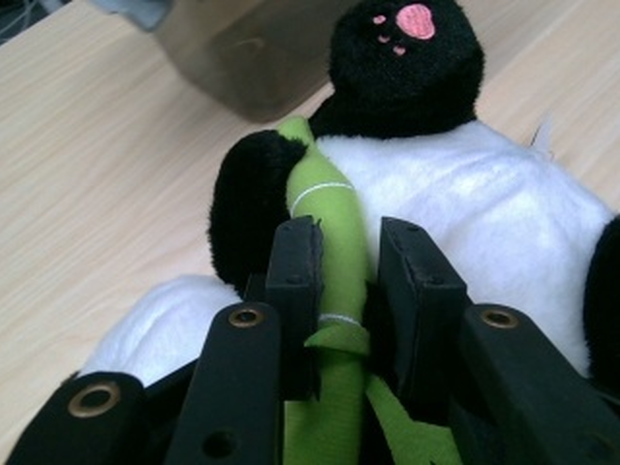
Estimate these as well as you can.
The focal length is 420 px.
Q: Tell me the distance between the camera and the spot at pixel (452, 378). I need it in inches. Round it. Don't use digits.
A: three inches
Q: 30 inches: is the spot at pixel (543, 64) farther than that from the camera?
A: nope
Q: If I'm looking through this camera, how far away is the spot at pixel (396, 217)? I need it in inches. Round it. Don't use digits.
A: four inches
